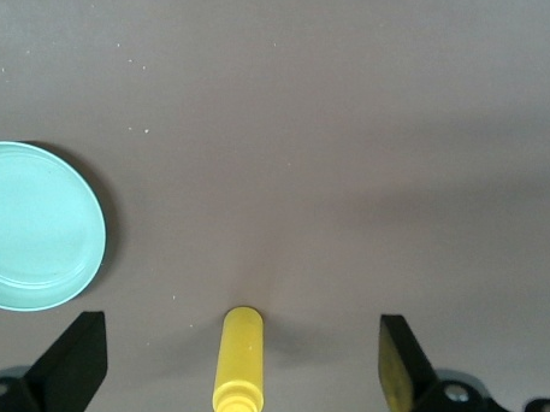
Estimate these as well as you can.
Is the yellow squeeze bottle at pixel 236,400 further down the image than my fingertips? Yes.
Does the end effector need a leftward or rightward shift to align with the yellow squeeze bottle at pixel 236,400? Left.
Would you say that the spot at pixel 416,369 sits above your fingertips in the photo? No.
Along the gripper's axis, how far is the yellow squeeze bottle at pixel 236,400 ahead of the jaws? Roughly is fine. Roughly 22 centimetres.
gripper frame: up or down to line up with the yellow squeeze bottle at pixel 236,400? Down.
